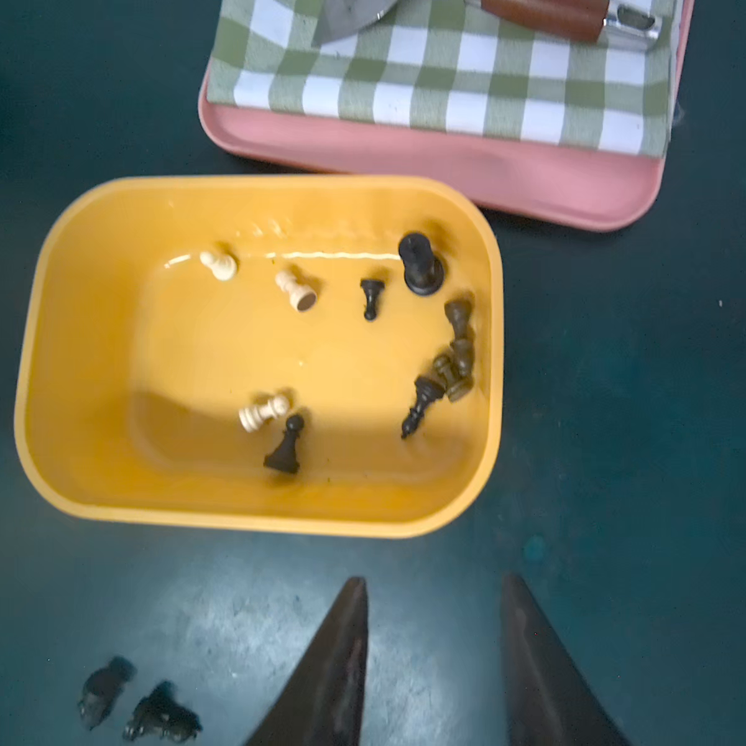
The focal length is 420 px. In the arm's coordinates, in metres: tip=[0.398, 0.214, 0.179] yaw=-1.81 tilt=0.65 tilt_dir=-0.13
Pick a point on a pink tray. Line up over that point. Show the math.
Pink tray: at (398, 158)
Going straight down, the gripper lands at: (439, 525)
Gap right in the image: about -0.030 m
Gap up in the image: about 0.212 m
Image right, in the arm's axes = (cos(yaw), sin(yaw)) = (cos(-1.81), sin(-1.81)) = (-0.237, -0.972)
Image up, in the arm's axes = (-sin(yaw), cos(yaw)) = (0.972, -0.237)
Move = gap right * image right + gap up * image up = -0.030 * (-0.237, -0.972) + 0.212 * (0.972, -0.237) = (0.213, -0.021) m
New position = tip + move = (0.398, 0.214) + (0.213, -0.021) = (0.611, 0.193) m
Length of the move = sqrt(0.213^2 + (-0.021)^2) = 0.214 m
Lined up to begin with (within 0.02 m)? 0.214 >= 0.02, so no
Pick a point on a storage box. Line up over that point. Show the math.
Storage box: at (73, 386)
Going straight down, the gripper lands at: (439, 525)
Gap right in the image: about -0.208 m
Gap up in the image: about 0.064 m
Image right, in the arm's axes = (cos(yaw), sin(yaw)) = (cos(-1.81), sin(-1.81)) = (-0.237, -0.972)
Image up, in the arm's axes = (-sin(yaw), cos(yaw)) = (0.972, -0.237)
Move = gap right * image right + gap up * image up = -0.208 * (-0.237, -0.972) + 0.064 * (0.972, -0.237) = (0.112, 0.187) m
New position = tip + move = (0.398, 0.214) + (0.112, 0.187) = (0.510, 0.401) m
Length of the move = sqrt(0.112^2 + 0.187^2) = 0.218 m
Lined up to begin with (within 0.02 m)? 0.218 >= 0.02, so no
